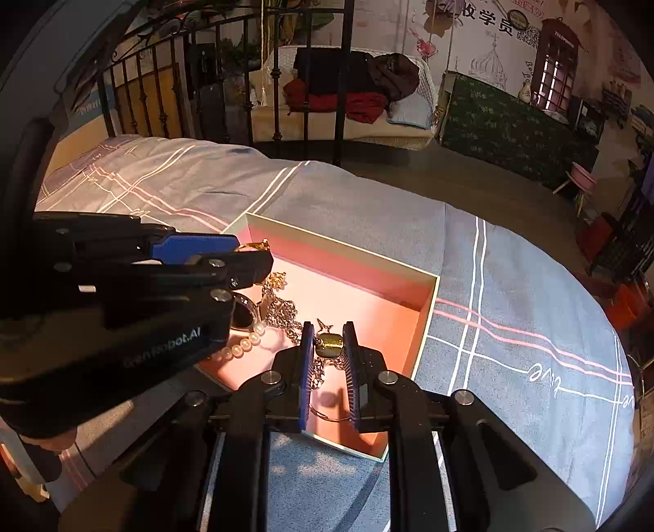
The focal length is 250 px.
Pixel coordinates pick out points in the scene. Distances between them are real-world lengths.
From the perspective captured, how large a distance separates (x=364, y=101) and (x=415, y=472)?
1489 millimetres

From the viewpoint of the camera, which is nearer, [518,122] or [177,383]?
[177,383]

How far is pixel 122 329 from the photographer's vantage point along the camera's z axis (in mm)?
43

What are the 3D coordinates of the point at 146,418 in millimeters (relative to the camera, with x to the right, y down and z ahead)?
(-150, 128, 139)

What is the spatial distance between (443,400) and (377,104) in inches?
58.81

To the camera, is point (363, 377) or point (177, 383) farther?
point (177, 383)

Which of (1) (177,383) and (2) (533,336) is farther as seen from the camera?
(2) (533,336)

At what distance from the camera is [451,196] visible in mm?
1378

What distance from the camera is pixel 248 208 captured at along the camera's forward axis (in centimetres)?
34.4

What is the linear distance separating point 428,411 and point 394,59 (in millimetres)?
1874

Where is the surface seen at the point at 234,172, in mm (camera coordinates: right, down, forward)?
(-167, -167, 416)

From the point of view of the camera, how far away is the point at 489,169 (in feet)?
5.807

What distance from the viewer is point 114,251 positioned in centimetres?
9.1

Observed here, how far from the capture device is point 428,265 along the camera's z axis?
272 mm

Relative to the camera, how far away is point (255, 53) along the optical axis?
1.594 metres

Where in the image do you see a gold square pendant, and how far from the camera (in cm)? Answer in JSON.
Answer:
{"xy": [329, 343], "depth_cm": 12.1}

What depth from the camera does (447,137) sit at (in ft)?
6.093

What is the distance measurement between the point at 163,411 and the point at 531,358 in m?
0.352
